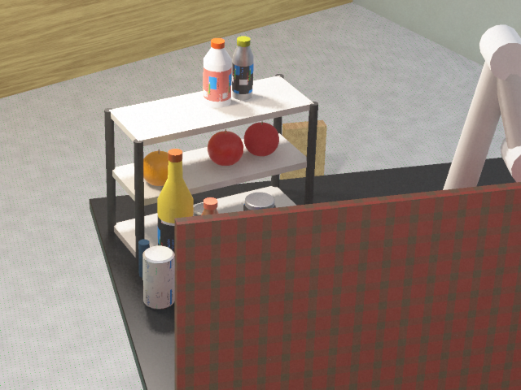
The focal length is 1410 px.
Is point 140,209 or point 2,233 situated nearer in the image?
point 140,209

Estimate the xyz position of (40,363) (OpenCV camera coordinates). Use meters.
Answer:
(-0.655, 0.503, 4.194)

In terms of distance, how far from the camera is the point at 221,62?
3056 mm

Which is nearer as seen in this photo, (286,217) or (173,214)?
(286,217)

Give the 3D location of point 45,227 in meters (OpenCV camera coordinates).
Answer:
(-0.744, 0.111, 4.869)

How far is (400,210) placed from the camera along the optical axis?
2.236 meters

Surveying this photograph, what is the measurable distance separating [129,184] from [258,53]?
3.168 m

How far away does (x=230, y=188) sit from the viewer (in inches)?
134.54

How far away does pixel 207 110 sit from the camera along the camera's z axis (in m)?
3.094

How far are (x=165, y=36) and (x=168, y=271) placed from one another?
3318mm

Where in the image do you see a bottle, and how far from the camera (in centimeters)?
(242, 70), 310.5 centimeters

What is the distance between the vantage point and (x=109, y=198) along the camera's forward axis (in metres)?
3.182

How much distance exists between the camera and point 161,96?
5787 millimetres

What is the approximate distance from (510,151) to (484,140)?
0.068 m

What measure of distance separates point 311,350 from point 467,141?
0.630 meters

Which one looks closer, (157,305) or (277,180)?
(157,305)

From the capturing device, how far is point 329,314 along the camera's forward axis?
2304mm

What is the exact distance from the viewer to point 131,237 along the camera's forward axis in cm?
317.7
